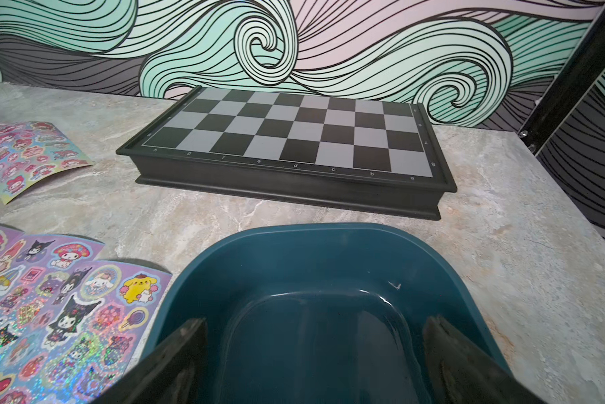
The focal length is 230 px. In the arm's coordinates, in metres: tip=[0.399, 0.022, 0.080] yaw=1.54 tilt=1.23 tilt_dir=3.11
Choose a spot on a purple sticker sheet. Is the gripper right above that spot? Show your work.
Purple sticker sheet: pixel (68, 307)
Where the gripper would land: (311, 366)
Offset right in the image ~ -0.186 m
Offset up in the image ~ 0.033 m
Image right, in the arm's axes = (cos(yaw), sin(yaw)) = (cos(1.54), sin(1.54)) = (0.031, 1.000)
Image up, in the arm's axes = (-sin(yaw), cos(yaw)) = (-1.000, 0.031)
Move = offset right * image right + offset up * image up = -0.186 * (0.031, 1.000) + 0.033 * (-1.000, 0.031) = (-0.039, -0.185) m
Target = tip + move = (0.399, 0.022) + (-0.039, -0.185) = (0.360, -0.163) m
Distance to move = sqrt((-0.039)**2 + (-0.185)**2) = 0.189 m
Lined up (within 0.02 m)? 0.189 >= 0.02, so no
